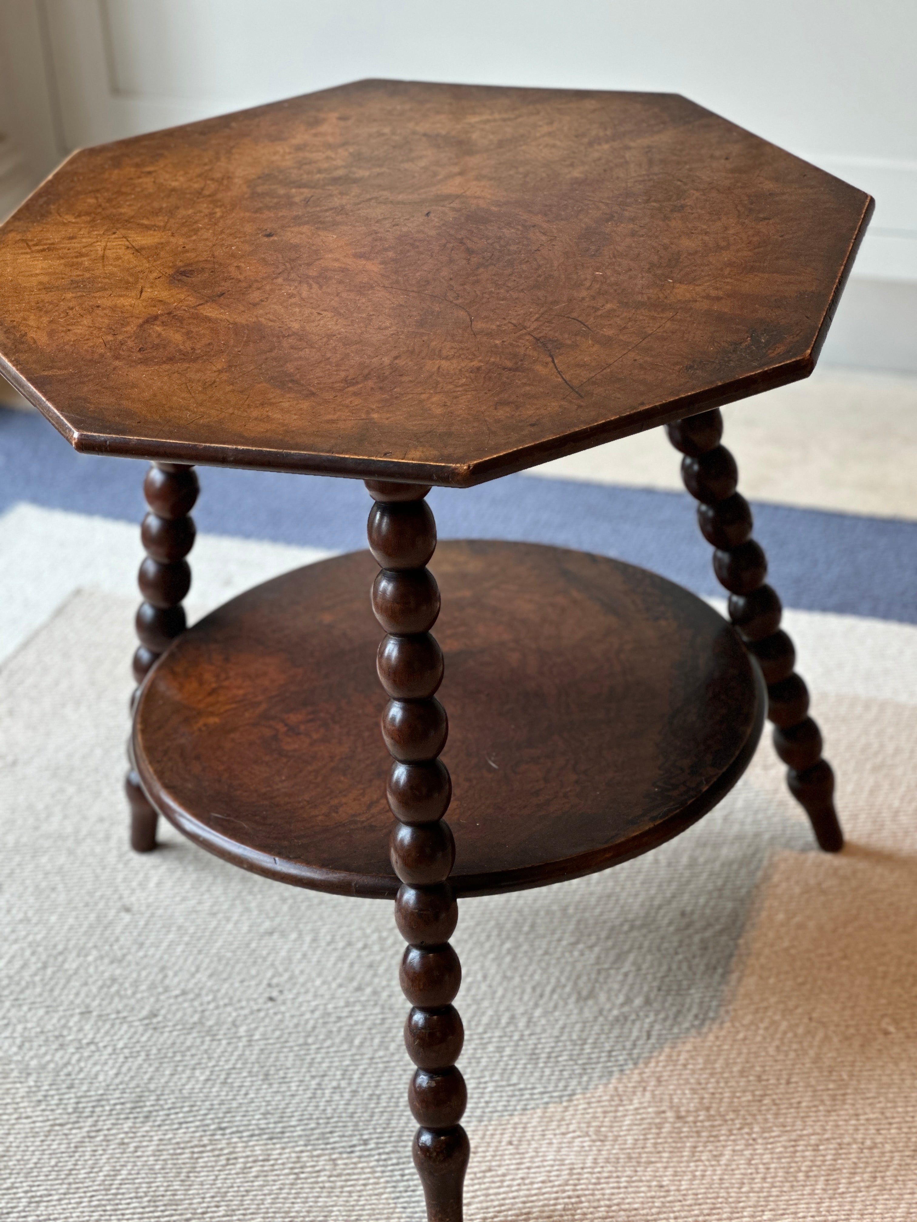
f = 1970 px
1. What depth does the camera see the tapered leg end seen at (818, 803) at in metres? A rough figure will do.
1.6 m
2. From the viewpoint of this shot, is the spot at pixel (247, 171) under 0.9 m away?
nope
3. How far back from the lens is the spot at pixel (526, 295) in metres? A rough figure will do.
1.2 m
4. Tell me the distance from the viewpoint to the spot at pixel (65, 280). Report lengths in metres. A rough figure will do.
1.3 m
